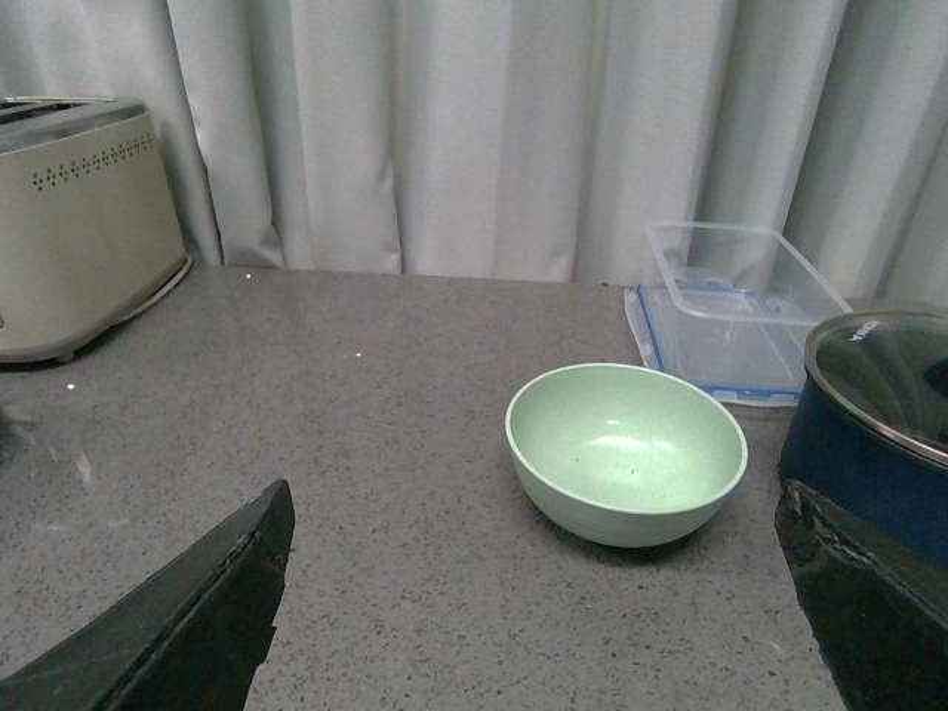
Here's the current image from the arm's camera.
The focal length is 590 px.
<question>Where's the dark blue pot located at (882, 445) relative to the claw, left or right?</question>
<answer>right</answer>
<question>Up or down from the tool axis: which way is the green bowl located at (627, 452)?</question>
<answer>down</answer>
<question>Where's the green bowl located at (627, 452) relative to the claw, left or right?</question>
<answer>right</answer>
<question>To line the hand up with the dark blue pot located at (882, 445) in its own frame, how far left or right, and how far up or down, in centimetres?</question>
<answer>19.4 centimetres right, 11.1 centimetres down</answer>
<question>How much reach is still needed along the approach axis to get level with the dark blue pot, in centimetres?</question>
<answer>15.6 centimetres</answer>
